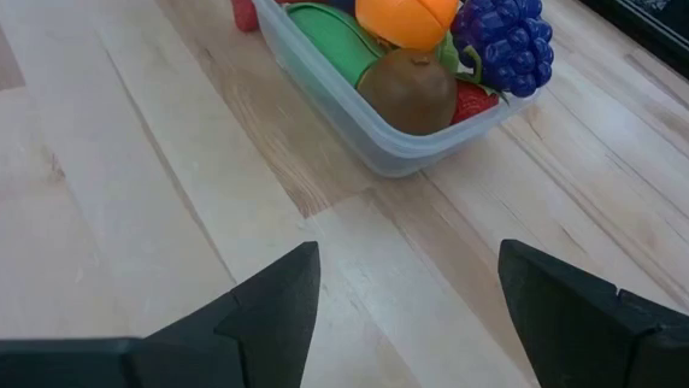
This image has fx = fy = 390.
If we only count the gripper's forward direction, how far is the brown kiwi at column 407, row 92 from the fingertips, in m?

0.092 m

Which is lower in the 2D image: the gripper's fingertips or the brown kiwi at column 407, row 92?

The gripper's fingertips

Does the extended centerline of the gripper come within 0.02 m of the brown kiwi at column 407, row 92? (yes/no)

No

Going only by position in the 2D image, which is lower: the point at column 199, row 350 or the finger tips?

The point at column 199, row 350

